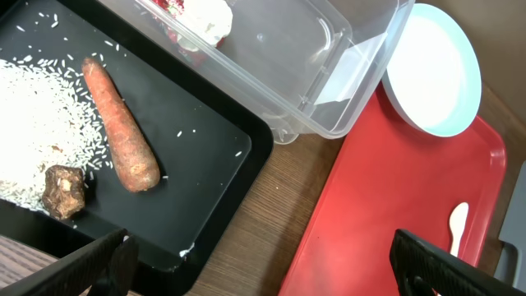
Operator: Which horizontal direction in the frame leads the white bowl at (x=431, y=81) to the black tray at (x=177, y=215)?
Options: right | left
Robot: left
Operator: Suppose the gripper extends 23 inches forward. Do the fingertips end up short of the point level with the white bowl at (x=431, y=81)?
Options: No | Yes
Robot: No
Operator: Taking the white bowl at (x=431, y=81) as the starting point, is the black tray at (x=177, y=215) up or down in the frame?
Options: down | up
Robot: down
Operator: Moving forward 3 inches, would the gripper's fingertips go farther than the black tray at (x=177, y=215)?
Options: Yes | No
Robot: No
